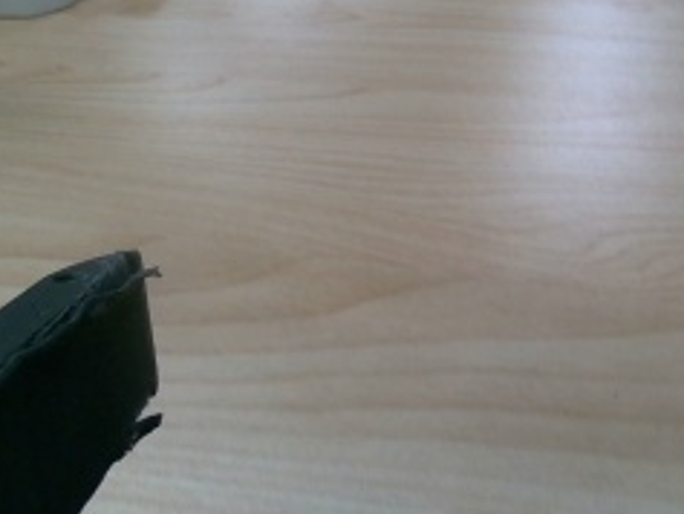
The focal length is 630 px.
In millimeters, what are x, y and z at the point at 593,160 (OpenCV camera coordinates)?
(92, -35, 221)

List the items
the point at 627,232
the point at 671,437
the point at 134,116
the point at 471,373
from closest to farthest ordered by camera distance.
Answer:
the point at 671,437, the point at 471,373, the point at 627,232, the point at 134,116

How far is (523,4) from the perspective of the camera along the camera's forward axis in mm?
302

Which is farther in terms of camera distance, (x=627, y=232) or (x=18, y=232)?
(x=18, y=232)

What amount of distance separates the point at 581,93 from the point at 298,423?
6.89 inches

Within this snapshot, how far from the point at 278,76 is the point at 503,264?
0.473 ft

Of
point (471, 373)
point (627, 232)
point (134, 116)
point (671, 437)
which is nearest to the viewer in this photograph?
point (671, 437)

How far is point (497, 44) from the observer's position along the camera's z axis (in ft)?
0.920

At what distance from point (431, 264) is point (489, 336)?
3.2 cm

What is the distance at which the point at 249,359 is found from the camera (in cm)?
18.4

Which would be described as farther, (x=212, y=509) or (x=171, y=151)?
(x=171, y=151)

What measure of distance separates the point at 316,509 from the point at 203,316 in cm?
7.1

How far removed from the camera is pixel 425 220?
211 mm

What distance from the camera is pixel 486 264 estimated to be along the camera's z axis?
19.5cm

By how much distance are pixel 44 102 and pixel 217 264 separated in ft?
0.458

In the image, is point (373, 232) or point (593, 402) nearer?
point (593, 402)

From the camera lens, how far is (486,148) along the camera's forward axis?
9.14 inches

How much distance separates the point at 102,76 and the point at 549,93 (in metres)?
0.202

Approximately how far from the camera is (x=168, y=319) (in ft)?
0.650

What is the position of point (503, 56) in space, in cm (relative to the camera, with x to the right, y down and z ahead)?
(7.3, -9.0, 27.3)

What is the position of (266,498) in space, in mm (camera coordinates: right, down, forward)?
(-18, 58, 157)

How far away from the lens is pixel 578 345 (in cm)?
17.1

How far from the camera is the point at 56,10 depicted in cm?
35.0
